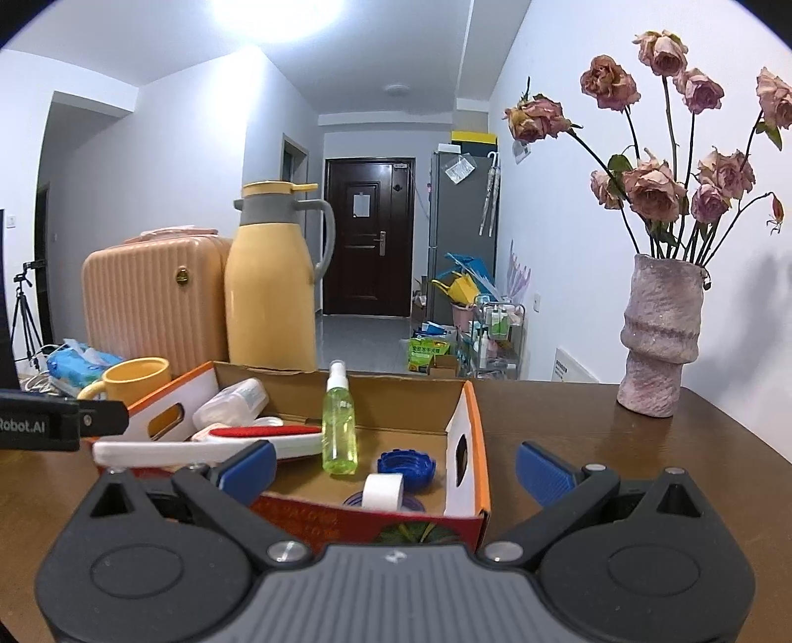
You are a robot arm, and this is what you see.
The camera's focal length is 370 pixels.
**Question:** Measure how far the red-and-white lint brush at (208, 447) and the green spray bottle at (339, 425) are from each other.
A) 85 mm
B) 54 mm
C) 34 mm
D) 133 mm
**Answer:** D

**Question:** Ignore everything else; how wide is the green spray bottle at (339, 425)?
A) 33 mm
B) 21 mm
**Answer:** A

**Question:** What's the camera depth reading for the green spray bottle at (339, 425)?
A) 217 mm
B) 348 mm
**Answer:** B

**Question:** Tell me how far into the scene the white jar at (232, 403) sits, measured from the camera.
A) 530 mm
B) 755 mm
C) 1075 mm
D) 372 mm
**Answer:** D

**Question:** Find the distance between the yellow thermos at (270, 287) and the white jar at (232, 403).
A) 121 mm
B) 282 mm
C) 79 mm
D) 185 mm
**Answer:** D

